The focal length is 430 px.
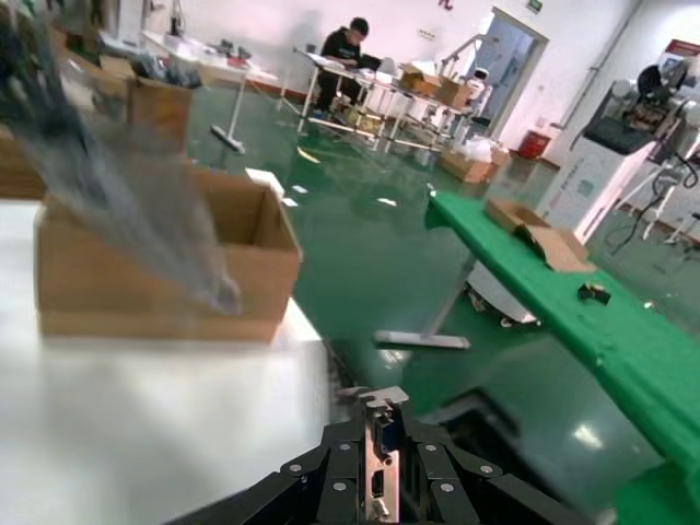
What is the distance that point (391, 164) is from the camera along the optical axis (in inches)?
184.79

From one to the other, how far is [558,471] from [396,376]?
724mm

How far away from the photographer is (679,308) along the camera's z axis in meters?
3.910

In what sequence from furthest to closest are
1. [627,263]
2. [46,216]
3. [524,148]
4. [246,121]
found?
1. [524,148]
2. [627,263]
3. [246,121]
4. [46,216]

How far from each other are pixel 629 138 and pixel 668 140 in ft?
0.770

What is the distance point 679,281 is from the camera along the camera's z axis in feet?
15.221

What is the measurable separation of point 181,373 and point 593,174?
89.34 inches

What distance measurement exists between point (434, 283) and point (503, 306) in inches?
18.17

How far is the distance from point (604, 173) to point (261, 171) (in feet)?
7.508

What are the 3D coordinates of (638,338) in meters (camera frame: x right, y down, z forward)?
(0.797, 0.205, 1.184)

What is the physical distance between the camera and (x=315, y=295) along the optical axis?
2162 millimetres

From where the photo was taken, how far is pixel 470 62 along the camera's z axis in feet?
19.388

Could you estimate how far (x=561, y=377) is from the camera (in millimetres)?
2264

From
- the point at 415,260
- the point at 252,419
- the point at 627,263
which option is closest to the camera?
the point at 252,419

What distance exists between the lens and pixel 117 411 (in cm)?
49.2

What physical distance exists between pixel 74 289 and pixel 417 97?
466.0cm

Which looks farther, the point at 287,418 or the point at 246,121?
the point at 246,121

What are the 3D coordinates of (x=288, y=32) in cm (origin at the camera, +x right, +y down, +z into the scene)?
(-70.6, -255.9, 467.5)

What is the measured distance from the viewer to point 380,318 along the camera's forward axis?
85.34 inches

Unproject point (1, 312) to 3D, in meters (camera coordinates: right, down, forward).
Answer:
(-0.456, 0.061, 0.550)

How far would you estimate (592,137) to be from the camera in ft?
7.189

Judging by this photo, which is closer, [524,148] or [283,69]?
[283,69]
